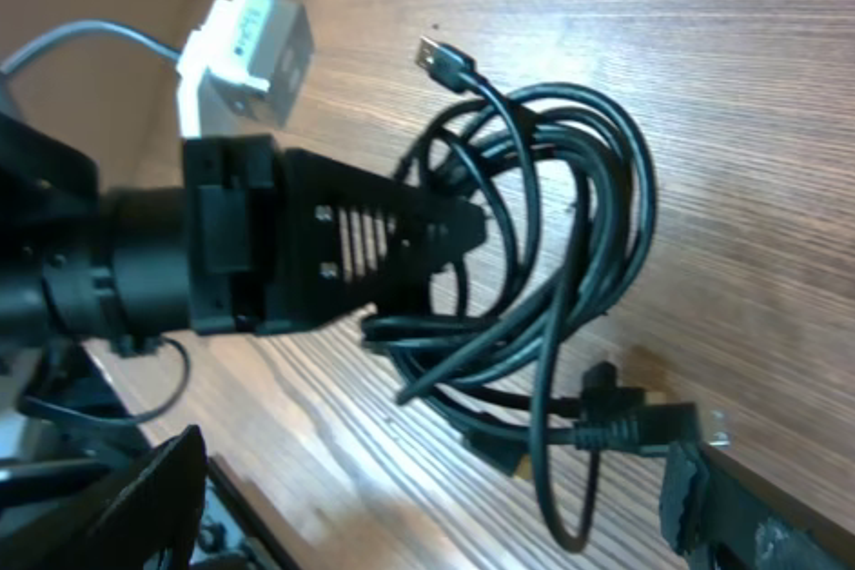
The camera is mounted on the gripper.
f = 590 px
<question>How far ahead of your fingertips is the small plug near (451,66), counting only the way the gripper faces? In mm, please.</question>
<answer>161mm</answer>
<question>To get my fingers lined up with the small plug near (451,66), which way and how far do I move sideways? In mm, please.</question>
<answer>right: 2mm</answer>
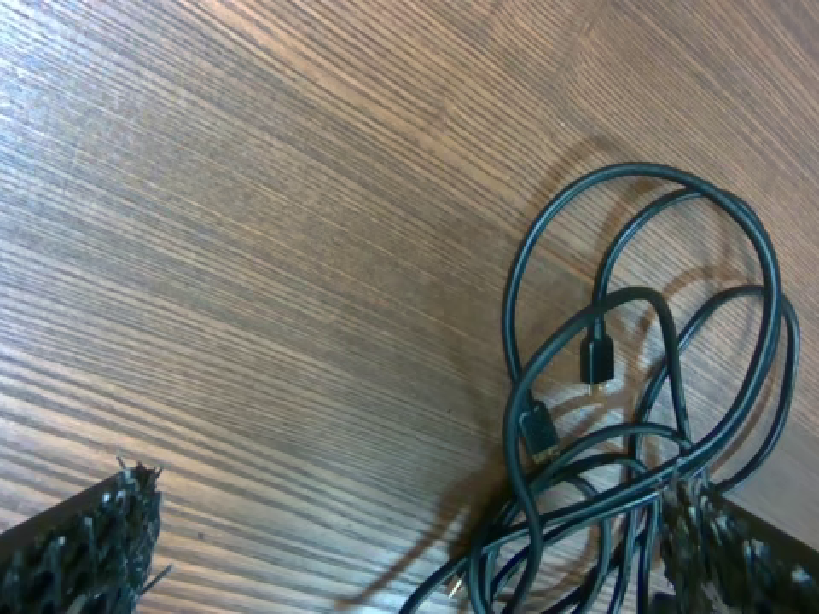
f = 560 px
<question>How far ahead of your fingertips is the small plug near (536,423), counting only the way the gripper faces? In mm, please.</question>
<answer>134mm</answer>
<question>To get my fingers lined up with the small plug near (536,423), which way and how far do I move sideways? In mm, please.</question>
<answer>right: 55mm</answer>
